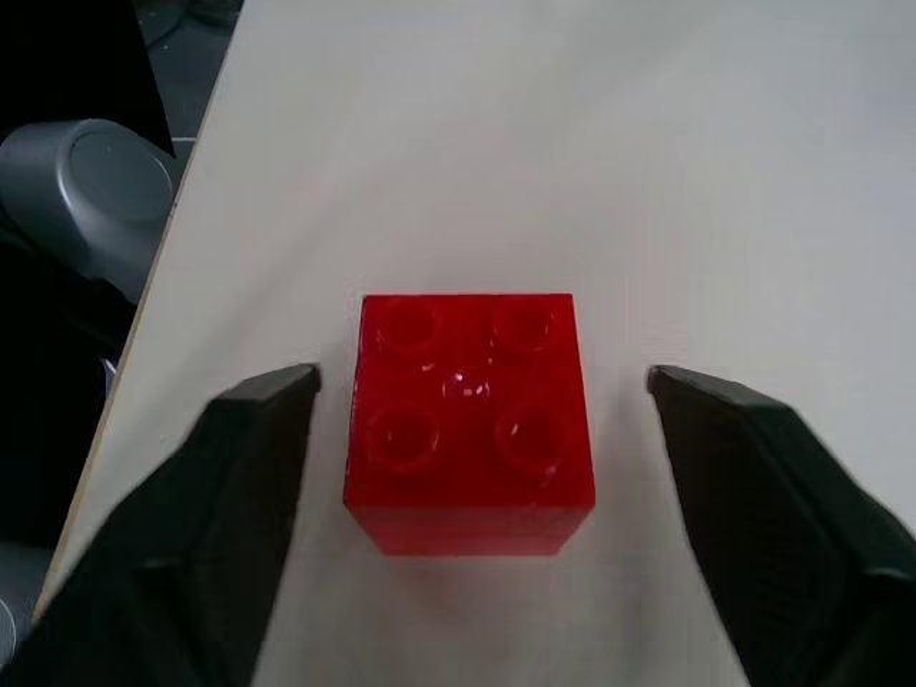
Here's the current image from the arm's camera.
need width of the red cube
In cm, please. 3 cm
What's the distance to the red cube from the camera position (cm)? 8 cm
